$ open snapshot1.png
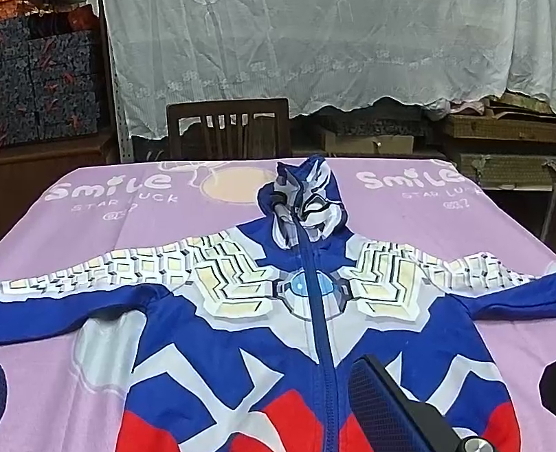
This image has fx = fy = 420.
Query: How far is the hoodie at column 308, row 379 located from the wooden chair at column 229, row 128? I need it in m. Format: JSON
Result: {"answer_m": 0.98}
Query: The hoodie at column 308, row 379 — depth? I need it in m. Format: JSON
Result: {"answer_m": 0.34}
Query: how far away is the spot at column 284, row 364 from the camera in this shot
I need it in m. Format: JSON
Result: {"answer_m": 0.36}
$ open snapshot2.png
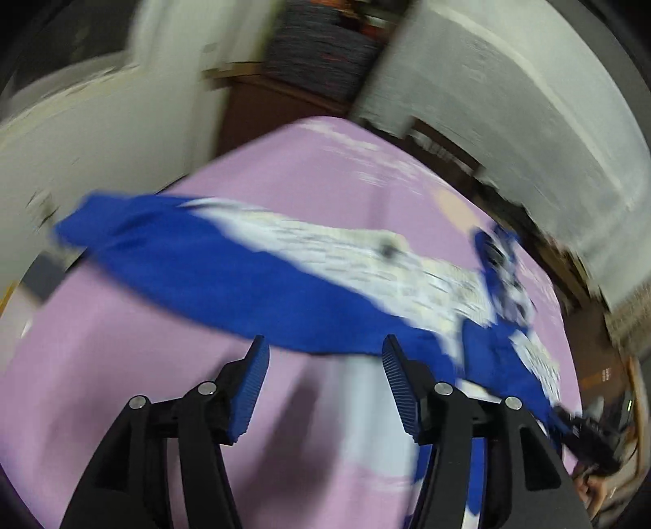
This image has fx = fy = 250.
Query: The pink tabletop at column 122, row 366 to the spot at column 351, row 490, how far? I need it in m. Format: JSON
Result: {"answer_m": 0.16}
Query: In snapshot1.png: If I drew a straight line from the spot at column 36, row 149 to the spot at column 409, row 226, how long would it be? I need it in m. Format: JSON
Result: {"answer_m": 1.32}
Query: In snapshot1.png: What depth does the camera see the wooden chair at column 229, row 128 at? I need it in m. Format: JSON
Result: {"answer_m": 1.21}
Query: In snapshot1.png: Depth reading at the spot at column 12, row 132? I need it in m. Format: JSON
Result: {"answer_m": 1.39}
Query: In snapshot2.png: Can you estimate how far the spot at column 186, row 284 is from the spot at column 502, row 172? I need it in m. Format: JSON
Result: {"answer_m": 1.27}
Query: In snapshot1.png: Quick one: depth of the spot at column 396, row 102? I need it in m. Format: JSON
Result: {"answer_m": 1.45}
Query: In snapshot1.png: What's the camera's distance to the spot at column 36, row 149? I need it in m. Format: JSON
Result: {"answer_m": 1.35}
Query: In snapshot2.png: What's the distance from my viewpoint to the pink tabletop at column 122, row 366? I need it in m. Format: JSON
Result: {"answer_m": 0.10}
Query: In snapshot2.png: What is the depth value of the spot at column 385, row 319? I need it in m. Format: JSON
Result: {"answer_m": 0.20}
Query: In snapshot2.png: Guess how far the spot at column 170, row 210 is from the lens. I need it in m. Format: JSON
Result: {"answer_m": 0.16}
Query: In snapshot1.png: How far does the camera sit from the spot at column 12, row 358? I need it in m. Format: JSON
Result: {"answer_m": 0.34}
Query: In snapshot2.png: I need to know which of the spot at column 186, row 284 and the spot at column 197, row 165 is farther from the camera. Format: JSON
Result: {"answer": "spot at column 197, row 165"}
